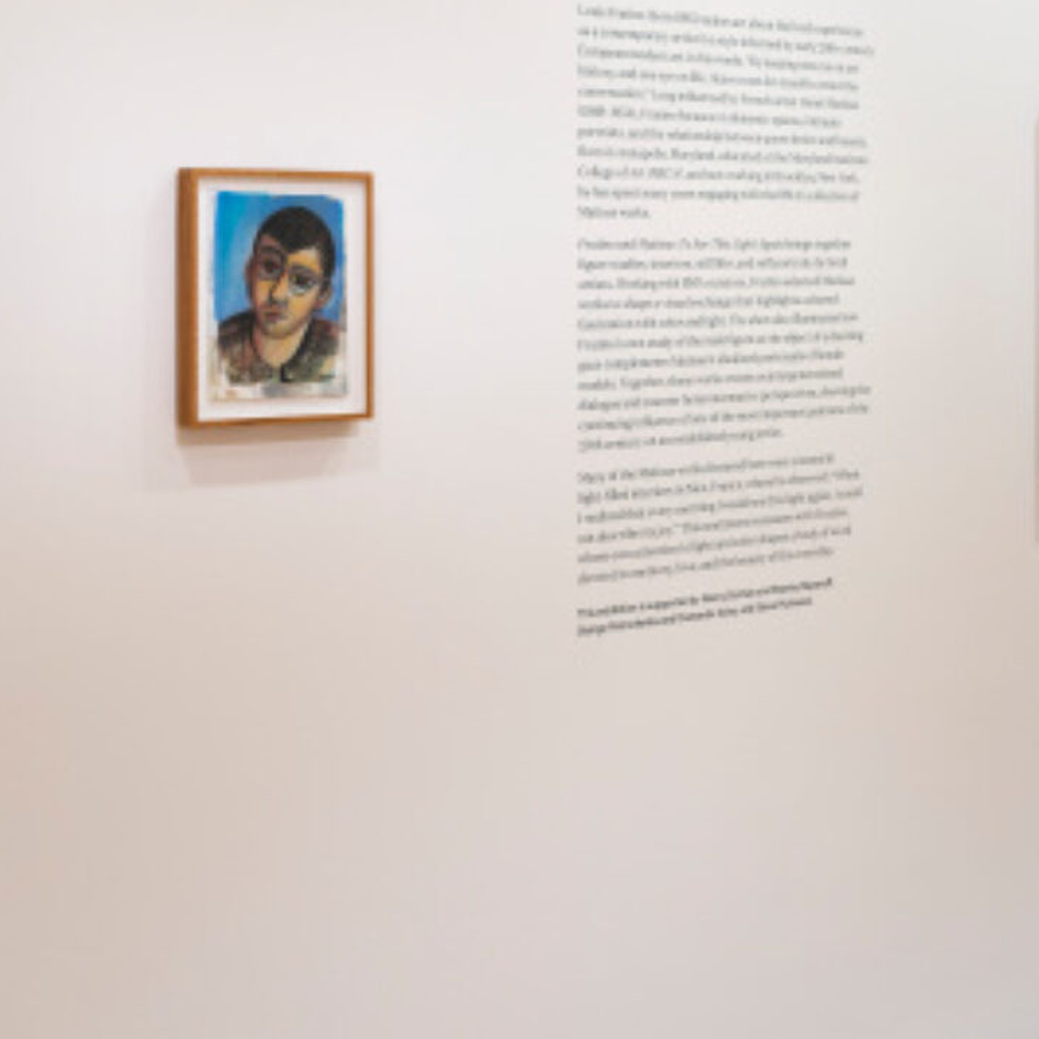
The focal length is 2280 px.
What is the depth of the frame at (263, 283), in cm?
327.1
